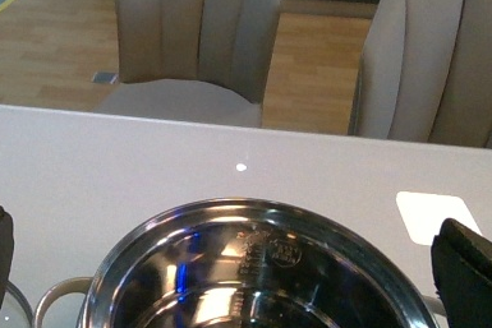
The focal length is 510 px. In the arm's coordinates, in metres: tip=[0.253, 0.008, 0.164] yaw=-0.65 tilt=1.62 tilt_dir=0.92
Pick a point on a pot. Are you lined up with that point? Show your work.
Pot: pixel (233, 309)
Where the gripper would land, going straight down: below the picture
Gap right in the picture ≈ 0.052 m
Gap up in the picture ≈ 0.232 m
Picture right, in the arm's axes = (cos(yaw), sin(yaw)) = (cos(-0.65), sin(-0.65)) = (0.796, -0.605)
Picture up, in the arm's axes = (-sin(yaw), cos(yaw)) = (0.605, 0.796)
Move = gap right × picture right + gap up × picture up = 0.052 × (0.796, -0.605) + 0.232 × (0.605, 0.796) = (0.182, 0.153) m
Goal = tip + move = (0.253, 0.008) + (0.182, 0.153) = (0.435, 0.161) m
Distance to move = √(0.182² + 0.153²) = 0.238 m
Lined up (within 0.02 m)? 0.238 ≥ 0.02, so no
